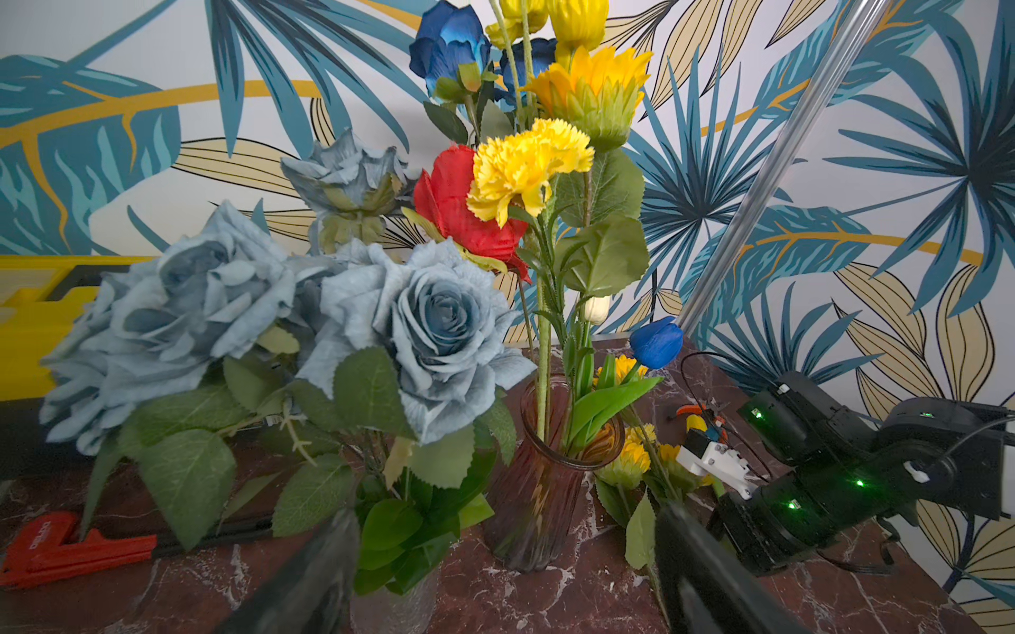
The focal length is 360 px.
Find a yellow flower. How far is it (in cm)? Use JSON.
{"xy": [527, 164], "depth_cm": 17.4}
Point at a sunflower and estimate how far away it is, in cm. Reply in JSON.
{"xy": [593, 93], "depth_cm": 20.6}
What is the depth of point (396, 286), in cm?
15.1
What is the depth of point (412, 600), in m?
0.300
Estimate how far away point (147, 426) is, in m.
0.147
